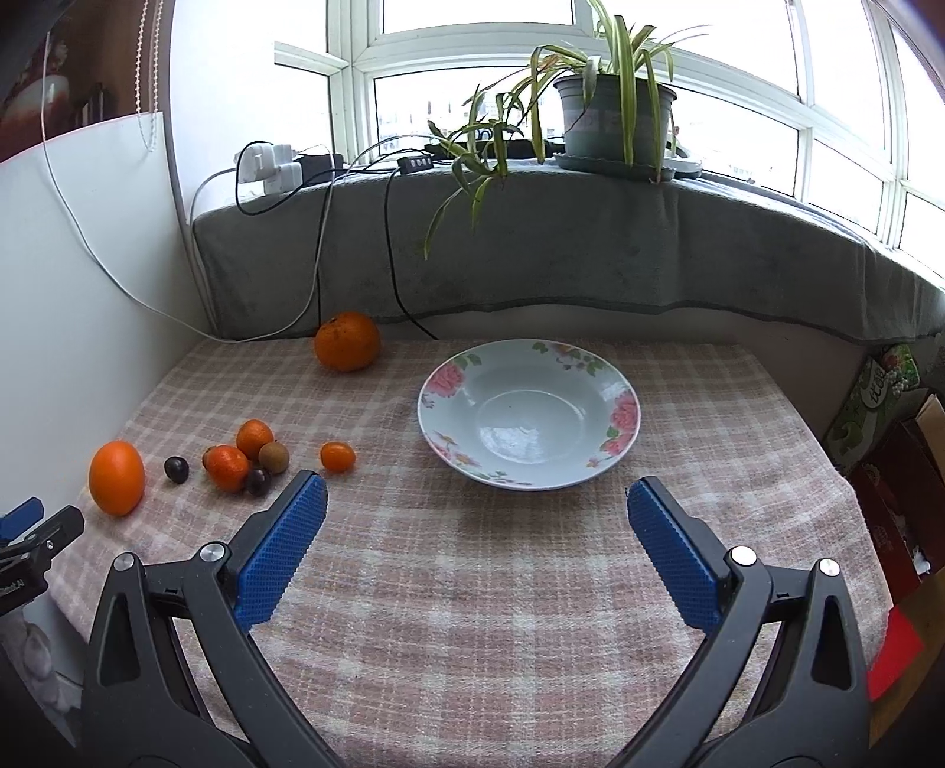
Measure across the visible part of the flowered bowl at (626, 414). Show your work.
Real size ≈ 17.6 cm
Edge pixels: (417, 415), (640, 415)
Size in pixels = 640 - 417 = 223 px
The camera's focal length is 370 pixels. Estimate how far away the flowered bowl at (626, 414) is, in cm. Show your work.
Depth = focal length × real size / size in pixels = 370 × 17.6 / 223 = 29.2 cm
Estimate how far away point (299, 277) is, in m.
0.432
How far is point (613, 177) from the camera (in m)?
0.327
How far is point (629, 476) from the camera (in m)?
0.257
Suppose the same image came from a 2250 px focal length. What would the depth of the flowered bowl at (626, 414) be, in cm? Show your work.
Depth = focal length × real size / size in pixels = 2250 × 17.6 / 223 = 177.6 cm
